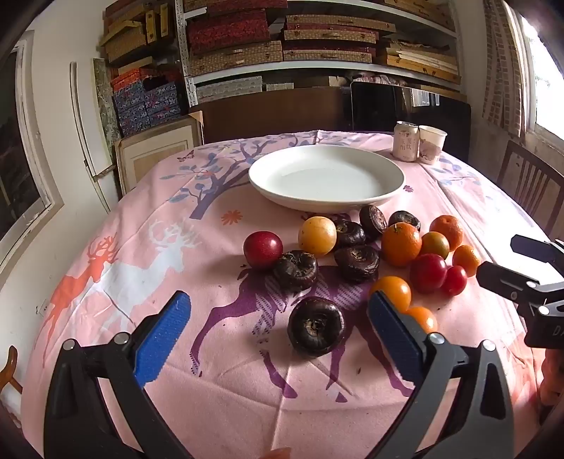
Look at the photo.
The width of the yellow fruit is thirty-eight millimetres.
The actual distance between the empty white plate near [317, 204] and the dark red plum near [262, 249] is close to eighty-six millimetres.
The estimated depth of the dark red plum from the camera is two hundred two millimetres.
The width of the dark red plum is thirty-eight millimetres.
